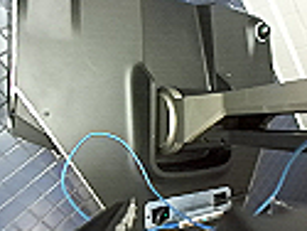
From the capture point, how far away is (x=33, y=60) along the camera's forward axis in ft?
1.19

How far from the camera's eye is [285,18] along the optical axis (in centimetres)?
82.8

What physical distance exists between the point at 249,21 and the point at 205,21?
0.476ft

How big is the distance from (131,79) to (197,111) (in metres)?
0.16

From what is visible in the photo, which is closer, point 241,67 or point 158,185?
point 158,185

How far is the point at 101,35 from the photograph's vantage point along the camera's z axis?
1.384 ft

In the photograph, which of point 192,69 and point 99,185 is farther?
point 192,69

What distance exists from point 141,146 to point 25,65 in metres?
0.23

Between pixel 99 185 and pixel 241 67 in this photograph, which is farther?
pixel 241 67

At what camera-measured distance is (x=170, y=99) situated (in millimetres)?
376

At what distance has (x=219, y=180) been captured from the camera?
50.6 cm

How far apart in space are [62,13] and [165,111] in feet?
0.82

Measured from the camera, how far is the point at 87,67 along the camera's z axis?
0.40 metres

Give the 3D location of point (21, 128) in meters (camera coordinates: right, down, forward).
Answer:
(-0.239, 0.025, 0.401)

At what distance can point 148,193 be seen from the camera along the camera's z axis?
42.4cm

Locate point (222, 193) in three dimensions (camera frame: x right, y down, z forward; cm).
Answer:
(16.0, 18.1, 50.4)

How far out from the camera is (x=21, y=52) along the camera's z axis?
14.06 inches
